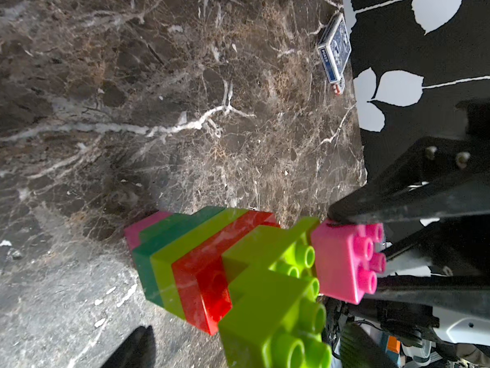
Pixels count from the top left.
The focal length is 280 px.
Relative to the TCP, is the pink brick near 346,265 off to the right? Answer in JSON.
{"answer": true}

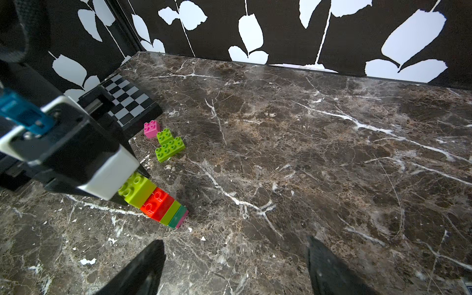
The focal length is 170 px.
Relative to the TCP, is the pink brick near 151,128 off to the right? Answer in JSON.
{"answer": false}

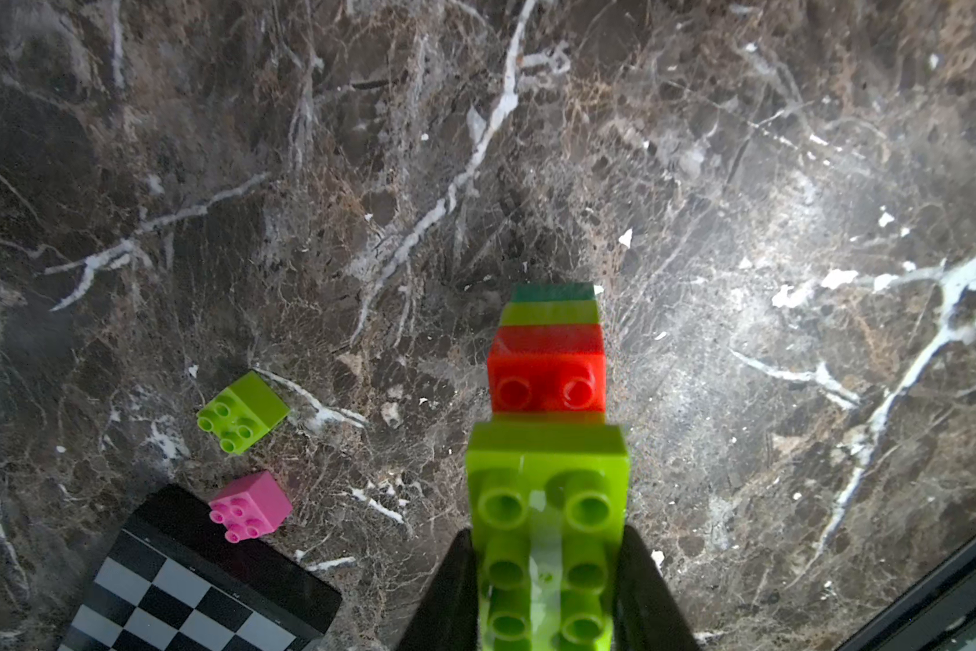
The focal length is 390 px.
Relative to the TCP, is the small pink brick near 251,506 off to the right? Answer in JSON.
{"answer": false}

